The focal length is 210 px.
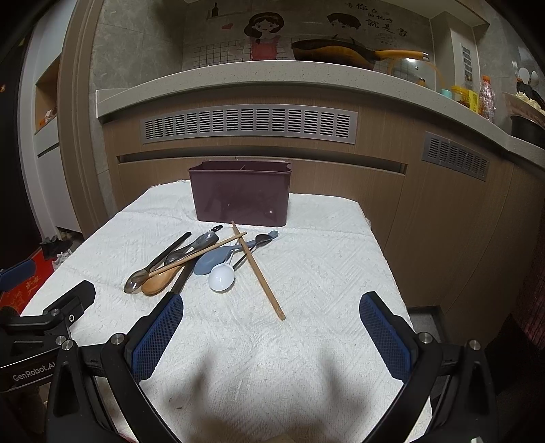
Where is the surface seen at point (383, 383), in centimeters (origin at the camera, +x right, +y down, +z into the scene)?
(10.7, 14.5, 13.9)

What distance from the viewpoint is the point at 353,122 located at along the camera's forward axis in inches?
15.90

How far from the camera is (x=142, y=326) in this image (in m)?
0.072

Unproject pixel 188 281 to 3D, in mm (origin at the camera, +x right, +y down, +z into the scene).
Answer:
(-109, 67, 257)

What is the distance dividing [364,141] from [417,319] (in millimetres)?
800

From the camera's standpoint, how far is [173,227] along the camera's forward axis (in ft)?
1.222

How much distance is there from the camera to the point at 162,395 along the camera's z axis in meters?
0.126

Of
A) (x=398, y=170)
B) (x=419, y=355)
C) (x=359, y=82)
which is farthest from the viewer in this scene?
(x=398, y=170)

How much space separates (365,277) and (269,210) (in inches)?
7.59

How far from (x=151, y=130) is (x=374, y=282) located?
637 mm

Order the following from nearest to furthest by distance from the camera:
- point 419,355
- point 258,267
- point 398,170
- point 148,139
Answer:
point 419,355 → point 258,267 → point 398,170 → point 148,139

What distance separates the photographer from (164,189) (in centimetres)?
52.7

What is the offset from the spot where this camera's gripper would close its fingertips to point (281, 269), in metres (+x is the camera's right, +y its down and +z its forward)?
(0.013, 0.016, 0.156)

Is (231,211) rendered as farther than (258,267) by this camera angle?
Yes

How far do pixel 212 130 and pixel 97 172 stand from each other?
0.444 metres

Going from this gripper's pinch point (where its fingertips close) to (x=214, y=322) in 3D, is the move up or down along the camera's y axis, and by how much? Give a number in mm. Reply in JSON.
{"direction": "down", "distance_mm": 62}

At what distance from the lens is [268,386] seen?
14.8 centimetres

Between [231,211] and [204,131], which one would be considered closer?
[231,211]

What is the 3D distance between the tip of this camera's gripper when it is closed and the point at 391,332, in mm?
77

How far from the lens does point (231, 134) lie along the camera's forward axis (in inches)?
18.24

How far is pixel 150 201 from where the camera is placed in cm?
47.3

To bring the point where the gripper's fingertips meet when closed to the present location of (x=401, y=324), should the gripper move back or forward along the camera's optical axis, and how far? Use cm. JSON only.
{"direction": "back", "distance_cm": 5.8}

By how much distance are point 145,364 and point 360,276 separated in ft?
0.897

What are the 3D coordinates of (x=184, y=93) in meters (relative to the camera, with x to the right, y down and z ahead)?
(-0.220, -0.347, 0.411)

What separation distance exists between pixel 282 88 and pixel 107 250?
0.492 meters

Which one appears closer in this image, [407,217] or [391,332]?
[391,332]

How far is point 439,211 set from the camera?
0.459 metres
